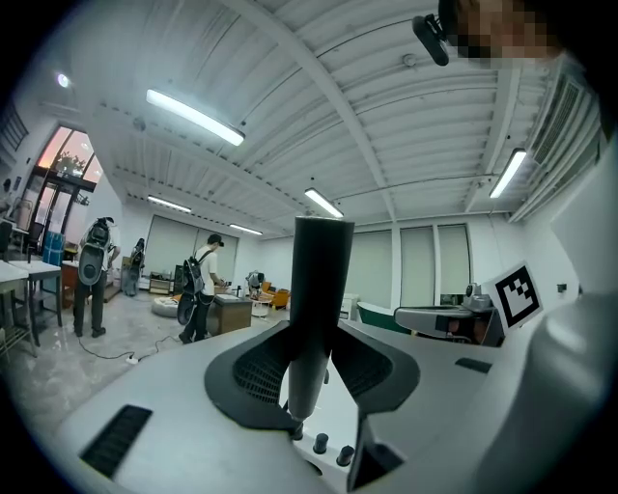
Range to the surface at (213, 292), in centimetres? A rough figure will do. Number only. 178
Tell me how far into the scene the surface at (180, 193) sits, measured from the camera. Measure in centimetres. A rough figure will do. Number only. 290
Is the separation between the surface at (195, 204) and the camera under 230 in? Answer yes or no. yes
